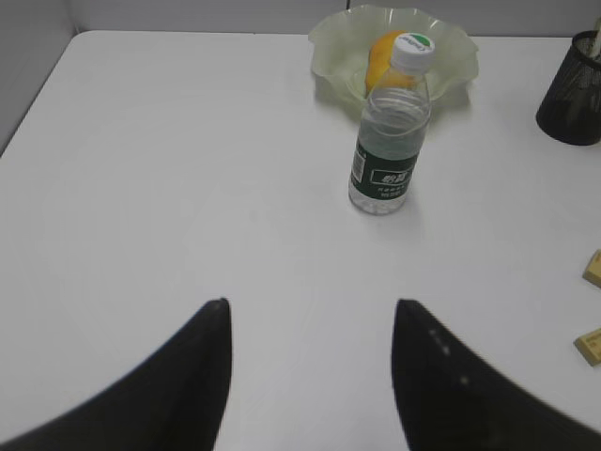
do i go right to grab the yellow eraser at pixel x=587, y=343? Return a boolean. True
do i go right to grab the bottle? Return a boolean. True
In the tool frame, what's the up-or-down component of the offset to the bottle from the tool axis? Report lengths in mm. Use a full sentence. In the end effector frame, the vertical misalignment between the approach axis and the bottle is 11 mm up.
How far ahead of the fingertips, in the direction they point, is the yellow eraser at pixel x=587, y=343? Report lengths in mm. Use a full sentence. Along the gripper's pointing direction, the yellow eraser at pixel x=587, y=343 lies ahead of the fingertips by 203 mm.
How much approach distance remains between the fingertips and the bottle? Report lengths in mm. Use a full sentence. Counting only the direction the gripper points, the bottle is ahead of the jaw tips by 276 mm.
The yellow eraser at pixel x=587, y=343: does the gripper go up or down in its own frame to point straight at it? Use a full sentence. In the end effector's frame, the vertical direction toward the yellow eraser at pixel x=587, y=343 is down.
